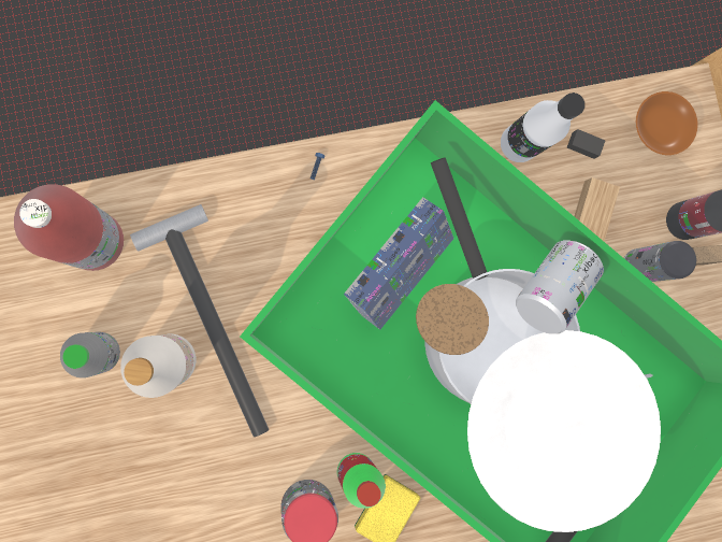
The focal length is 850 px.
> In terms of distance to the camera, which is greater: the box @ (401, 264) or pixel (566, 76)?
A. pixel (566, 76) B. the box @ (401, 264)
A
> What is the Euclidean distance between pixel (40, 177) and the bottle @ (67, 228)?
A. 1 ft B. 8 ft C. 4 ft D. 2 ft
C
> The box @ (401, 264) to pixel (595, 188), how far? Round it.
1 ft
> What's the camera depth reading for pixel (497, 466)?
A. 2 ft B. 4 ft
B
